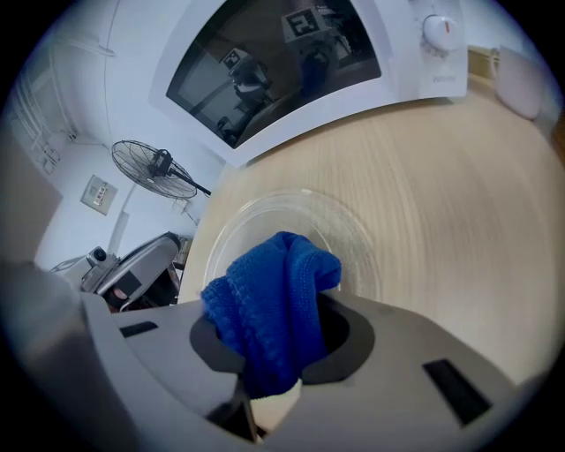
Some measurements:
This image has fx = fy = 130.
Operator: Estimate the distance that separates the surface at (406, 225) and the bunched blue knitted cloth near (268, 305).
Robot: Best guess: 0.115 m.
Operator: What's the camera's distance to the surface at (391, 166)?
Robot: I'd estimate 0.107 m.
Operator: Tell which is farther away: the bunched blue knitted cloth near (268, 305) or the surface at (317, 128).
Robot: My answer is the surface at (317, 128).
